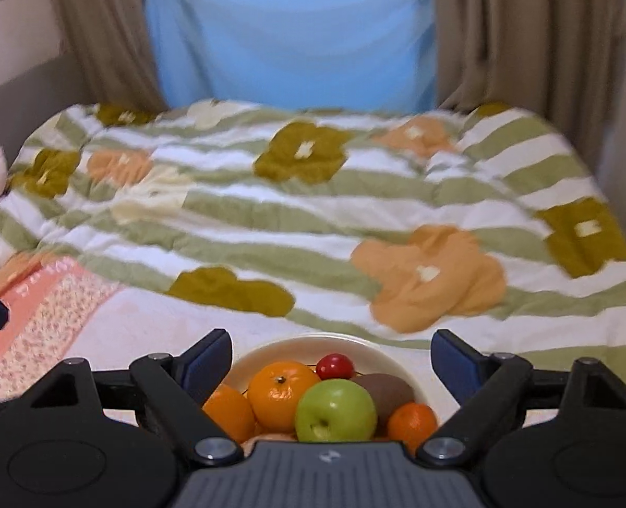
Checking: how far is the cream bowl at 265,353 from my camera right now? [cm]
33.0
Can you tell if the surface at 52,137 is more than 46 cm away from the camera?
Yes.
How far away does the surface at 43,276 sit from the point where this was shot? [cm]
47.5
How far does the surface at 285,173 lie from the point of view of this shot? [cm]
92.1
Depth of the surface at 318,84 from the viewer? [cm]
137.4
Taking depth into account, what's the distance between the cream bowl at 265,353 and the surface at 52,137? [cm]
129.5
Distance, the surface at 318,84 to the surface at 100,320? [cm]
123.0
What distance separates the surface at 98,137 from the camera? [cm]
118.0
